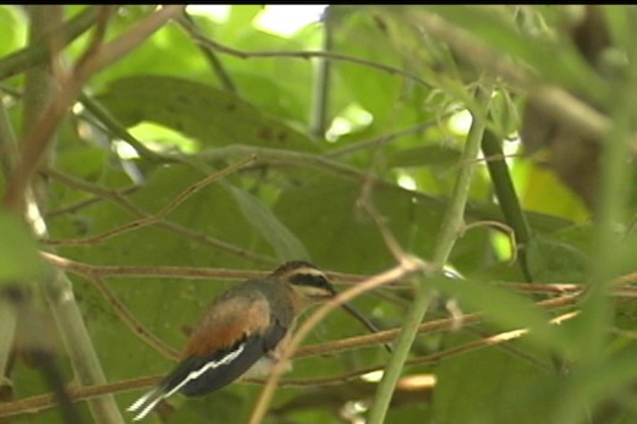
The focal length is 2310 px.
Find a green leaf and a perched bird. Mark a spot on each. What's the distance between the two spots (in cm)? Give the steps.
Green leaf: at (199, 111), depth ≈ 109.5 cm
Perched bird: at (243, 332), depth ≈ 98.7 cm
Difference in the image plane ≈ 10.5 cm
Depth difference = 109.5 − 98.7 = 10.8 cm
Distance = √(difference in the image plane² + depth difference²) = √(10.5² + 10.8²) = 15.1 cm
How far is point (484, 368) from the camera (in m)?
0.94
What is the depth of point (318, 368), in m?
1.02
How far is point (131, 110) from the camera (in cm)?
111.8
